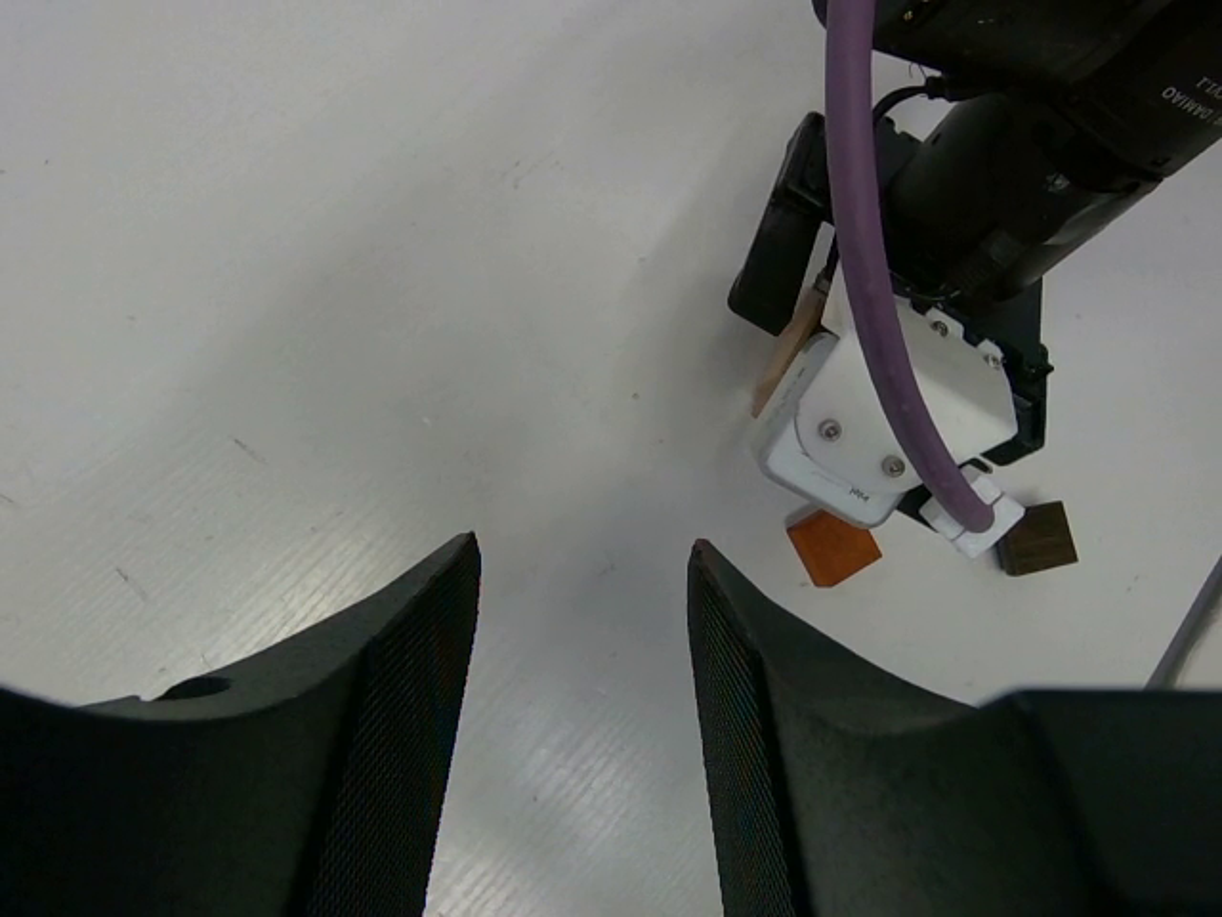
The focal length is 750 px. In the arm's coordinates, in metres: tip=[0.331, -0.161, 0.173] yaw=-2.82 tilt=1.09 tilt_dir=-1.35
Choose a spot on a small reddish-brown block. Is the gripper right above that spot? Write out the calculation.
Small reddish-brown block: at (833, 549)
Spot straight below the gripper: (522, 581)
Offset right in the image ~ 0.134 m
Offset up in the image ~ 0.016 m
Image right, in the arm's axes = (cos(yaw), sin(yaw)) = (cos(-2.82), sin(-2.82)) = (-0.949, -0.316)
Image up, in the arm's axes = (-sin(yaw), cos(yaw)) = (0.316, -0.949)
Move = offset right * image right + offset up * image up = 0.134 * (-0.949, -0.316) + 0.016 * (0.316, -0.949) = (-0.122, -0.058) m
Goal = tip + move = (0.331, -0.161) + (-0.122, -0.058) = (0.209, -0.219) m
Distance to move = sqrt((-0.122)**2 + (-0.058)**2) = 0.135 m
Lined up (within 0.02 m)? 0.135 >= 0.02, so no
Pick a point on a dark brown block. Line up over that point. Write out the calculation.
Dark brown block: at (1037, 545)
Spot straight below the gripper: (522, 581)
Offset right in the image ~ 0.235 m
Offset up in the image ~ 0.019 m
Image right, in the arm's axes = (cos(yaw), sin(yaw)) = (cos(-2.82), sin(-2.82)) = (-0.949, -0.316)
Image up, in the arm's axes = (-sin(yaw), cos(yaw)) = (0.316, -0.949)
Move = offset right * image right + offset up * image up = 0.235 * (-0.949, -0.316) + 0.019 * (0.316, -0.949) = (-0.217, -0.092) m
Goal = tip + move = (0.331, -0.161) + (-0.217, -0.092) = (0.114, -0.253) m
Distance to move = sqrt((-0.217)**2 + (-0.092)**2) = 0.236 m
Lined up before moving (within 0.02 m)? 0.236 >= 0.02, so no
